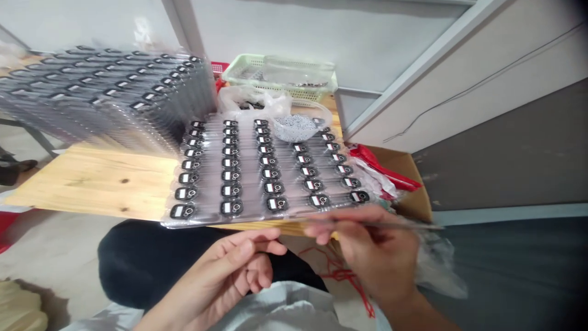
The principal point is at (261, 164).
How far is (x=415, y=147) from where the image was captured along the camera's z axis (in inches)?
32.94

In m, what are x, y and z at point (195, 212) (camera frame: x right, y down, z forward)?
(-0.100, 0.097, 0.219)

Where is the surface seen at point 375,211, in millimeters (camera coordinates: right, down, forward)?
(99, 55, 127)

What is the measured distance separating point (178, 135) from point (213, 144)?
3.43 inches

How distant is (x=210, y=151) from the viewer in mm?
286

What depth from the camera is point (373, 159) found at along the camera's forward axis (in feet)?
2.474

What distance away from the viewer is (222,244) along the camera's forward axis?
169mm

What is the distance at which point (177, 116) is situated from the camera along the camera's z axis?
0.993 ft

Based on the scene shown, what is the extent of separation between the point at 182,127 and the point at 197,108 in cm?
9.9

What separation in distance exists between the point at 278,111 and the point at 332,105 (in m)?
0.326

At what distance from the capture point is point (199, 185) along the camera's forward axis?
245 mm

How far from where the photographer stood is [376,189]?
0.757 metres

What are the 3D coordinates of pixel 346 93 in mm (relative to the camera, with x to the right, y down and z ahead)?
(398, -449, 686)

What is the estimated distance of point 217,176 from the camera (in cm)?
25.5

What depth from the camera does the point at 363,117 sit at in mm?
735
